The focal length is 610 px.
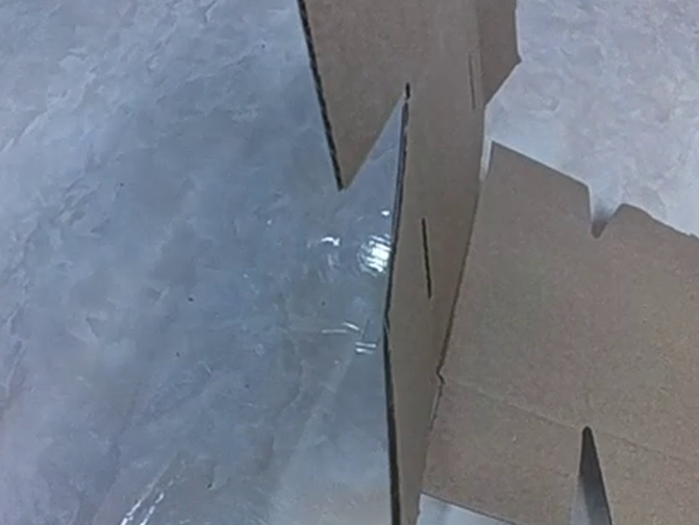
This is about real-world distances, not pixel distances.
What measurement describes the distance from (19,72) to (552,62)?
36.5cm

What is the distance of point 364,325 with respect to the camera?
27.8 centimetres

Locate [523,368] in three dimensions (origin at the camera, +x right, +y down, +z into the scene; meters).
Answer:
(0.074, 0.046, 0.249)

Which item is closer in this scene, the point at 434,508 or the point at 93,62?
the point at 434,508

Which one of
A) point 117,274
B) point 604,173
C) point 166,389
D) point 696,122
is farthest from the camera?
point 696,122

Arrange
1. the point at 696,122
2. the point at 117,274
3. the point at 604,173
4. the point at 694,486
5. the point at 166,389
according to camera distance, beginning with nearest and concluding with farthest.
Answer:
the point at 694,486, the point at 166,389, the point at 117,274, the point at 604,173, the point at 696,122

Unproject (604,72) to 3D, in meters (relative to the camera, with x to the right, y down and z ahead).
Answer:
(0.171, -0.129, 0.370)

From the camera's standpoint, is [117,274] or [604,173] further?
[604,173]

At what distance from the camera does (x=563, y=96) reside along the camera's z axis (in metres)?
0.36

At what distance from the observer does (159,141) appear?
13.06 inches

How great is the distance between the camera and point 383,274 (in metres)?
0.29

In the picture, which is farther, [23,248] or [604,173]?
[604,173]

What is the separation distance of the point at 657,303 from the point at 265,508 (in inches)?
8.17

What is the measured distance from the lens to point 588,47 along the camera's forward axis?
383 mm

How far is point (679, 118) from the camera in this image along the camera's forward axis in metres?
0.35

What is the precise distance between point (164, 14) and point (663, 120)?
34.9cm

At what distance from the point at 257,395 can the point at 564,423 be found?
0.435 feet

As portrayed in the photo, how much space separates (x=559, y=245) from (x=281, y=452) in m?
0.17

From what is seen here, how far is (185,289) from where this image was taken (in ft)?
0.94

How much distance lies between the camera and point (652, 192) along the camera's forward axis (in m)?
0.32

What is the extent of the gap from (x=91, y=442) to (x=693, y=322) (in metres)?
0.29

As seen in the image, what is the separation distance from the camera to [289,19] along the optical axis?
0.39 meters

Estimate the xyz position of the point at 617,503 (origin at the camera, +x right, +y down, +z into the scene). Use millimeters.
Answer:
(104, 96, 209)
